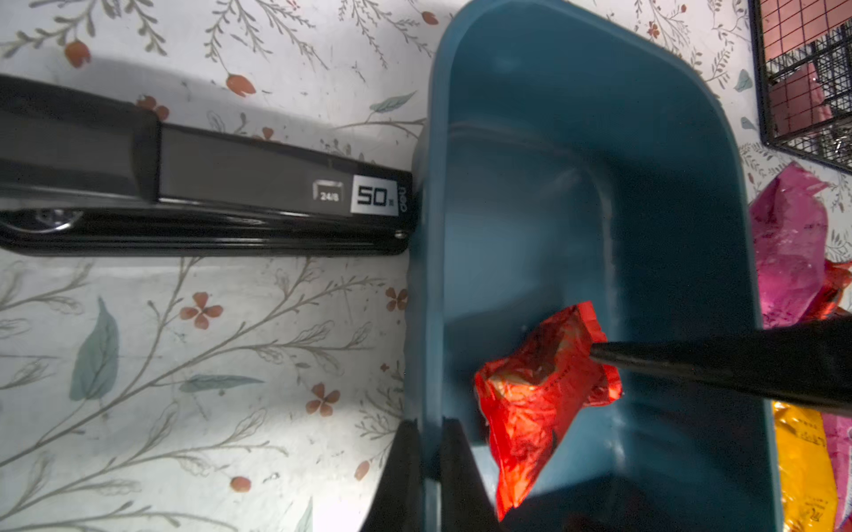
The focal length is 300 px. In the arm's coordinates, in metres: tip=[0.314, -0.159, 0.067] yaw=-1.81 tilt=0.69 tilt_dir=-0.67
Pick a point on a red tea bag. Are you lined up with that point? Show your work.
Red tea bag: at (537, 386)
Spot straight below the gripper: (389, 394)
Offset right in the picture ≈ 0.052 m
Offset up in the picture ≈ 0.009 m
Picture right, in the arm's axes = (cos(yaw), sin(yaw)) = (cos(-1.81), sin(-1.81)) = (-0.237, -0.972)
Picture up, in the arm's axes = (-sin(yaw), cos(yaw)) = (0.972, -0.237)
Move = offset right × picture right + offset up × picture up = 0.052 × (-0.237, -0.972) + 0.009 × (0.972, -0.237) = (-0.004, -0.053) m
New position = tip + move = (0.314, -0.159) + (-0.004, -0.053) = (0.310, -0.212) m
Length of the move = √((-0.004)² + (-0.053)²) = 0.053 m
Lined up (within 0.02 m)? 0.053 ≥ 0.02, so no
